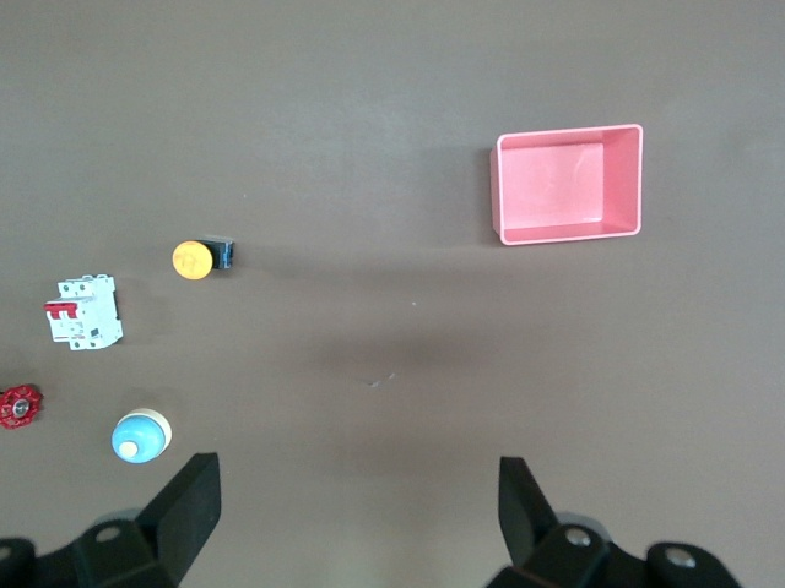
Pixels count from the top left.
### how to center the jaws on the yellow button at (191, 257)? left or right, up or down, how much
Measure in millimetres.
left 189 mm / up 62 mm

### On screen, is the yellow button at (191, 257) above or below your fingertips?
above

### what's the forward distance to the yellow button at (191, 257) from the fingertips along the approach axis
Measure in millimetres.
317 mm

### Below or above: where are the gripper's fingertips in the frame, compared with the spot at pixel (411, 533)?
above

